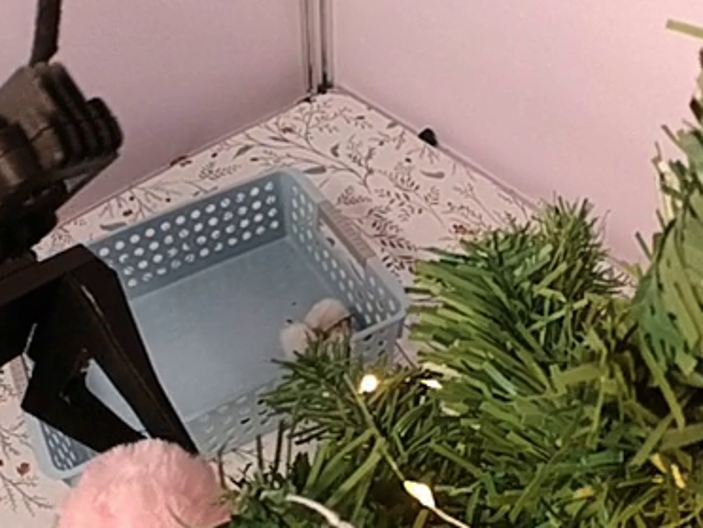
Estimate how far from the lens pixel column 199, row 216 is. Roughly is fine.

58 centimeters.

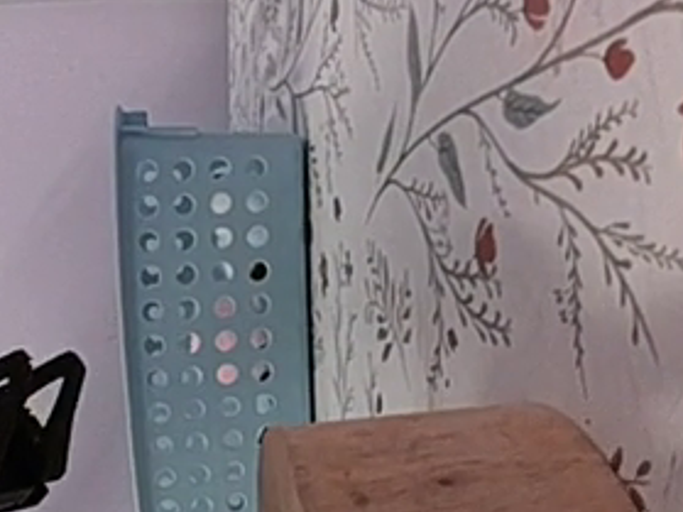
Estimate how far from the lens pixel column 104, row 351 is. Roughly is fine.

76 centimeters.

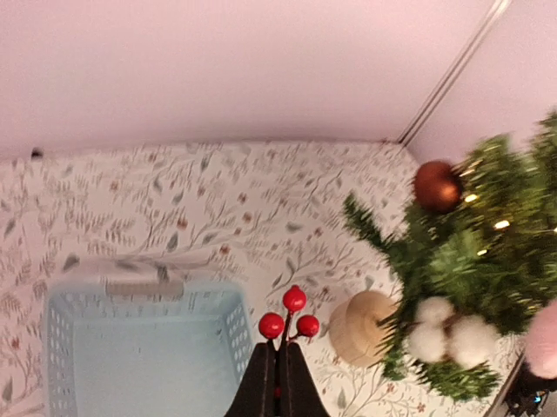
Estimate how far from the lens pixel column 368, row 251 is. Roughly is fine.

53 centimeters.

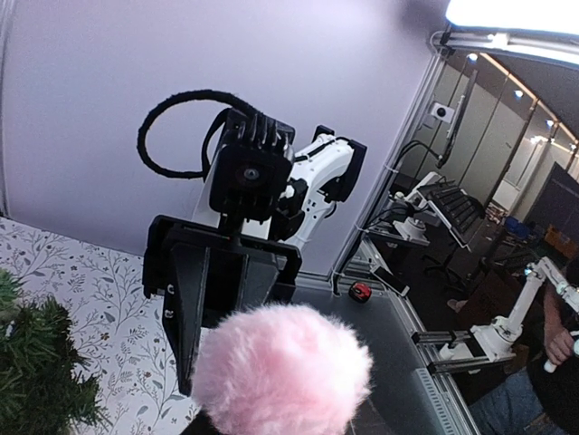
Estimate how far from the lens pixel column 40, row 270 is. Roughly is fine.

54 centimeters.

